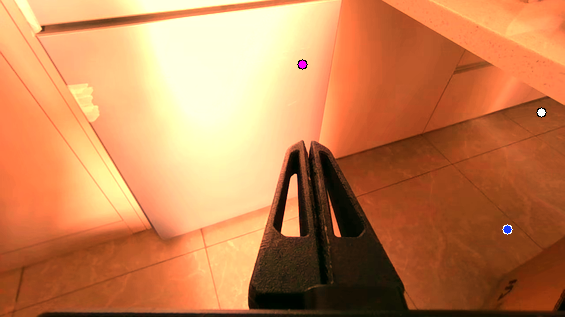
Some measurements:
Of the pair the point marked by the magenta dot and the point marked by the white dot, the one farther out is the point marked by the white dot.
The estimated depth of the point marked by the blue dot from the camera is 123.2 cm.
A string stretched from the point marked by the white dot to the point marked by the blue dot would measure 97.8 cm.
